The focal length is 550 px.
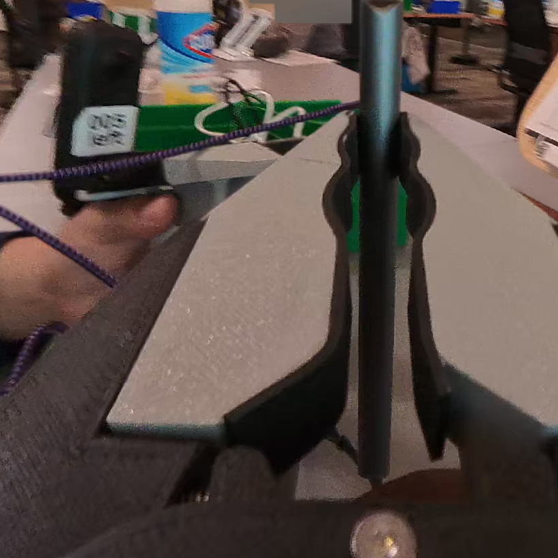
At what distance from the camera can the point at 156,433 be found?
0.235 ft

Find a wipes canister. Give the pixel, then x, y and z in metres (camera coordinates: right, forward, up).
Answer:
[181,40], at (-0.141, 0.806, 0.363)

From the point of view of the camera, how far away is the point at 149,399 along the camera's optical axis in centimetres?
7.5

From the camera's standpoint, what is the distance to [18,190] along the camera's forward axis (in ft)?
2.262

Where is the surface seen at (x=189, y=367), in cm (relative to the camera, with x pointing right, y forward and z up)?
(-1.0, 7.7, -1.0)

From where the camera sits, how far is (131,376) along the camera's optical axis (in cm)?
7.7

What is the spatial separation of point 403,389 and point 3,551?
1.027ft

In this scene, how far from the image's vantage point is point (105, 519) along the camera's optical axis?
65 mm

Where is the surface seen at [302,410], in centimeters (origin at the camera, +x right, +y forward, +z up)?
(0.4, 7.5, -1.6)

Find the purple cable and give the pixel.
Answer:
(19, 219)

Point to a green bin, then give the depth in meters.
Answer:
(166,125), 0.621 meters

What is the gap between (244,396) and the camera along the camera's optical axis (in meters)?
0.073

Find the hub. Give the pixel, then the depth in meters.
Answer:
[375,259], 0.140 meters

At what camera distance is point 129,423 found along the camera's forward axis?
0.073 metres

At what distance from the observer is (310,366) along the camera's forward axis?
0.244 ft
